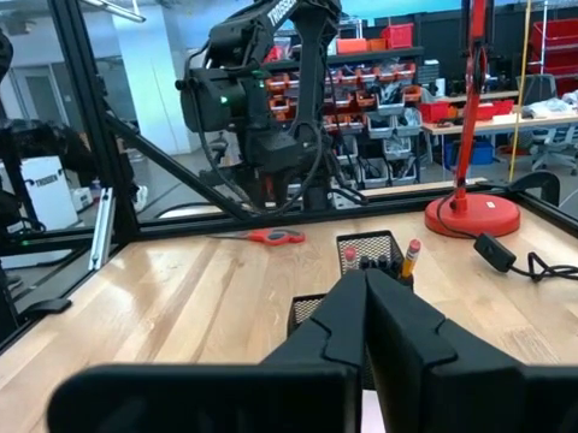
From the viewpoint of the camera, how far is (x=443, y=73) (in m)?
3.868

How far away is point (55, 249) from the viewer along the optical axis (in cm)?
76.6

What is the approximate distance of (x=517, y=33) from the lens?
369.7cm

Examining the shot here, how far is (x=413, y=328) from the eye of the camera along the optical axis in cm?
6.7

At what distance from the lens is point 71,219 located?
334.4 cm

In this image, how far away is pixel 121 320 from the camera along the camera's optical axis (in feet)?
1.599

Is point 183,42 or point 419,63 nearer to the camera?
point 419,63

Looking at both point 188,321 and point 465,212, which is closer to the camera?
point 188,321

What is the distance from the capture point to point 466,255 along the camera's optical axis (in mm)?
515

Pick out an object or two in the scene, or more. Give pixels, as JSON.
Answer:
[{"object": "organizer", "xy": [351, 260]}]

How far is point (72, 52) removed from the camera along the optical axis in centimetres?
64.9

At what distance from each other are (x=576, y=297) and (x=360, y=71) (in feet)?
6.287

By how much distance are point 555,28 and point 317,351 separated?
15.132ft

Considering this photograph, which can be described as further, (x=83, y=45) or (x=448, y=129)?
(x=448, y=129)

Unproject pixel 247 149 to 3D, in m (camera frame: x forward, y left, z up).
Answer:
(0.548, 0.056, 0.092)

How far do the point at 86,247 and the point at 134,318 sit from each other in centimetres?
34.2

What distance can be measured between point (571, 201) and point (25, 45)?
219.58 inches

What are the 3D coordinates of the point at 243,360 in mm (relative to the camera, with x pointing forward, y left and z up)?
(380, 43, -139)
